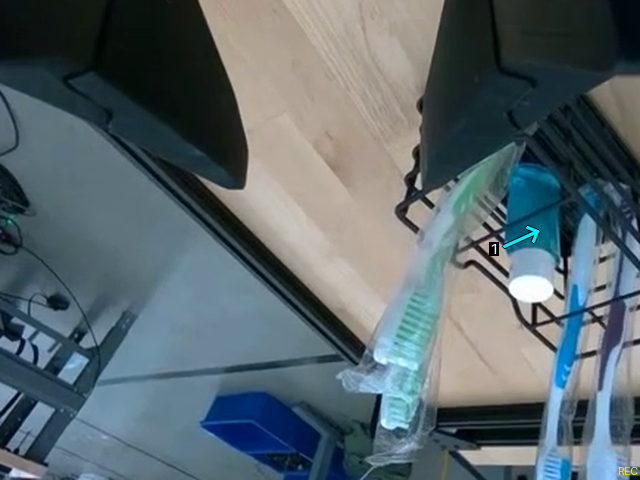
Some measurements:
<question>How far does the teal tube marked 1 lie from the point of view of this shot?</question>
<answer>Roughly 252 millimeters.</answer>
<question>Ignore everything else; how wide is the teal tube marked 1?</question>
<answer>Roughly 29 millimeters.</answer>
